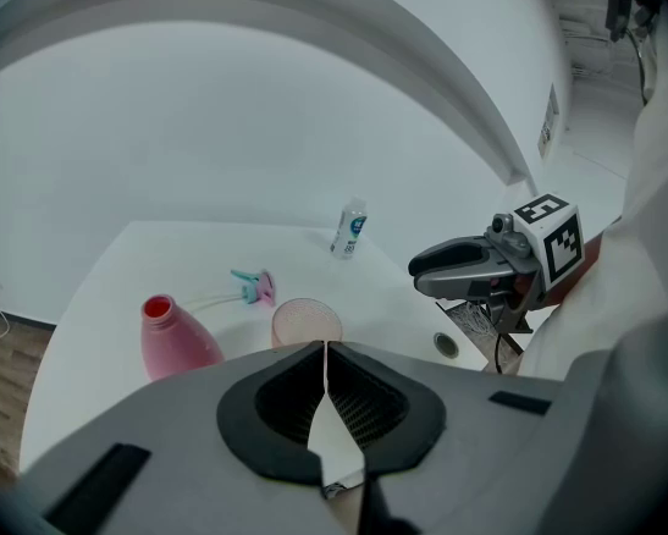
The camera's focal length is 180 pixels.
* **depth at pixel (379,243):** 34.8 in
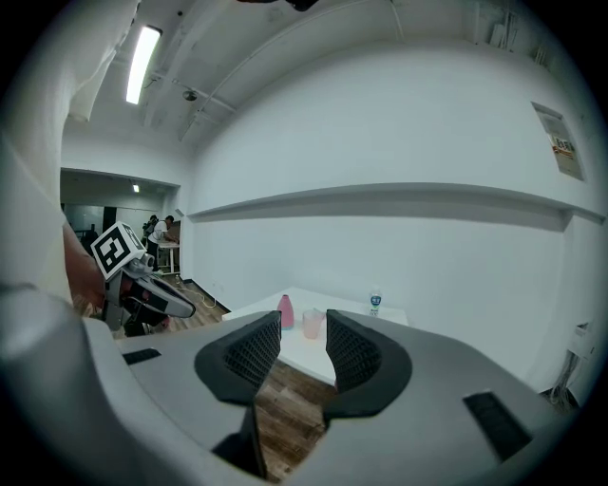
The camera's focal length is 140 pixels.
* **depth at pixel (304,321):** 20.5 in
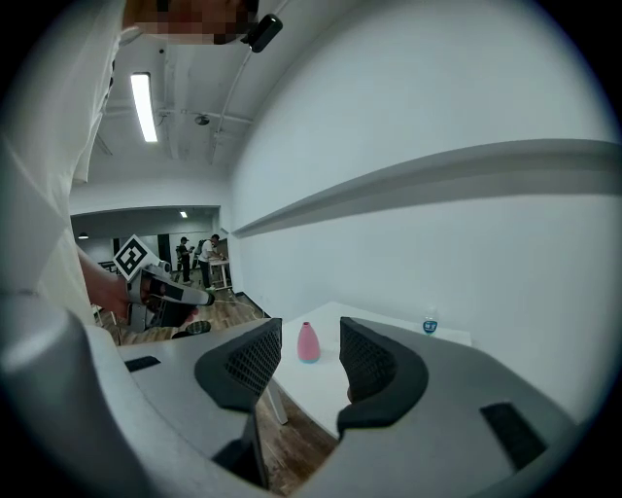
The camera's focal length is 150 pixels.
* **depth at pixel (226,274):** 156.8 in
